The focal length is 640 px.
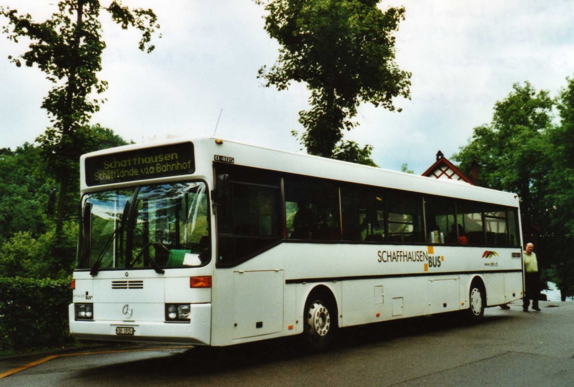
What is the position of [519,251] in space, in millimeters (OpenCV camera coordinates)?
(6256, 1556, 17219)

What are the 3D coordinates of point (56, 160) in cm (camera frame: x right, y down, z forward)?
(-518, -75, 1441)

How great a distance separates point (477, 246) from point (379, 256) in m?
4.50

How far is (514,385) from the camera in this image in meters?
7.35

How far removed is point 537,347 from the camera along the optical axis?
10492 mm

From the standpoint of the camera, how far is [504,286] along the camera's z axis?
1634 centimetres

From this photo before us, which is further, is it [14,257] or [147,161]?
[14,257]

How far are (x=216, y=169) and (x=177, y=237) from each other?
40.4 inches

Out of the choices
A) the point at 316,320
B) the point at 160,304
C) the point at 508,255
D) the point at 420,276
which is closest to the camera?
the point at 160,304

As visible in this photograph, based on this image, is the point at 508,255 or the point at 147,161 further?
the point at 508,255

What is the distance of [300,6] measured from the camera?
29062 mm

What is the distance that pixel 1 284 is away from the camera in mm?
11328

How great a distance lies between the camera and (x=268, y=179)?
30.7ft

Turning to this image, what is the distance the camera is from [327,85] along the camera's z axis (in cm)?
2886

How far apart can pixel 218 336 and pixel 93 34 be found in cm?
959

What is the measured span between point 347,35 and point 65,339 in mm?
19124

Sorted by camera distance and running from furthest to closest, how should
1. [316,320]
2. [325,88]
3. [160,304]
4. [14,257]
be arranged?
[14,257]
[325,88]
[316,320]
[160,304]

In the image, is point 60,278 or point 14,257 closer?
point 60,278

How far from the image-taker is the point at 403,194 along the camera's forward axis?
12.6m

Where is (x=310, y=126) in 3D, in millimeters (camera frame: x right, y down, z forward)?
(1079, -3052, 29188)

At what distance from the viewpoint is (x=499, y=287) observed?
16.1m

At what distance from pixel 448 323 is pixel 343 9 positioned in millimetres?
16247

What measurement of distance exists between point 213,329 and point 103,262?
1933 mm
